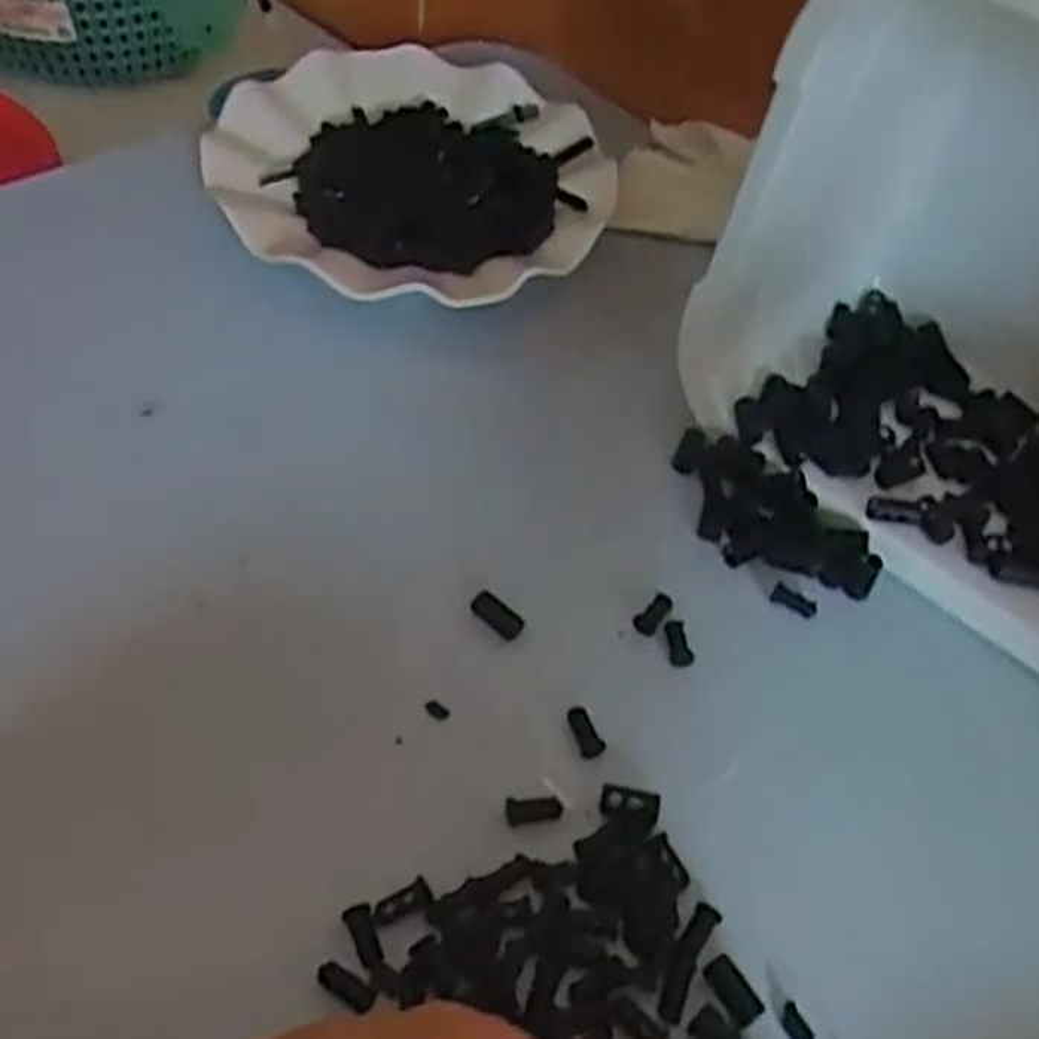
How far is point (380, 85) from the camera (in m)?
0.476
